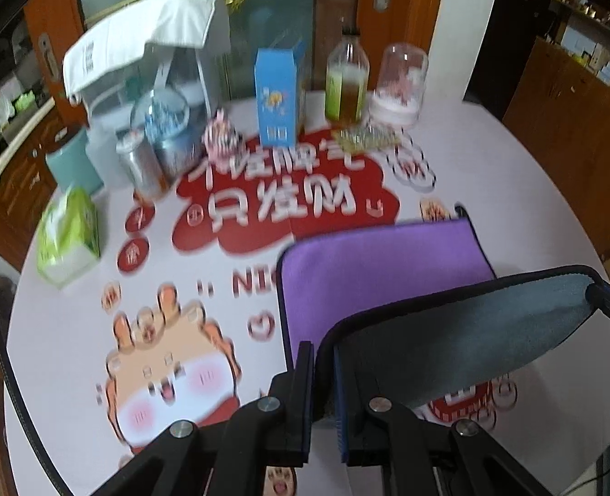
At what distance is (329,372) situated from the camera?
0.104m

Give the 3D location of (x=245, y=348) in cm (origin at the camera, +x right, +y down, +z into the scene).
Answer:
(-6.4, 10.5, 27.9)

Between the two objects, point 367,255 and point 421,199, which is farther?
point 421,199

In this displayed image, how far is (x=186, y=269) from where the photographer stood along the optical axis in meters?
0.334

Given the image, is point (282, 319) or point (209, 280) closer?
point (282, 319)

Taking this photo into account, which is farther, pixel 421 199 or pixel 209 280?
pixel 421 199

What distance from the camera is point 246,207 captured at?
39.0cm

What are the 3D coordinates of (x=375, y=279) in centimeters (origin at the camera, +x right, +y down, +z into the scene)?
(8.2, 3.6, 31.9)

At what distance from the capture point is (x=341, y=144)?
469 millimetres

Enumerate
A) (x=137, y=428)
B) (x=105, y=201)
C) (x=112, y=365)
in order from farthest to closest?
(x=105, y=201), (x=112, y=365), (x=137, y=428)

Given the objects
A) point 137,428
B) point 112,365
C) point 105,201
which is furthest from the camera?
point 105,201

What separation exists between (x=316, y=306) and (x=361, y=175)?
231 mm

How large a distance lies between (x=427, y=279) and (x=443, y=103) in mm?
570

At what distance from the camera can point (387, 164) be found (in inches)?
17.54

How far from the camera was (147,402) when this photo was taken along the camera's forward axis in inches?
9.44

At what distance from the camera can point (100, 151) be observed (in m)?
0.357

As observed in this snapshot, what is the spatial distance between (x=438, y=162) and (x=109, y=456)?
2.200ft

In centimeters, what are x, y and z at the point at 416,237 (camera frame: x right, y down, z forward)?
(14.8, -1.7, 35.5)

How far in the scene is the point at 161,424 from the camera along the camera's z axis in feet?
0.748

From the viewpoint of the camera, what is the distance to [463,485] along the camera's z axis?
0.040 metres

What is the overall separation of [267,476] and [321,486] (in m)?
0.054

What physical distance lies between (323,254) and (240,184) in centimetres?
18.1

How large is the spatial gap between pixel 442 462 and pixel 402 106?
22.82 inches
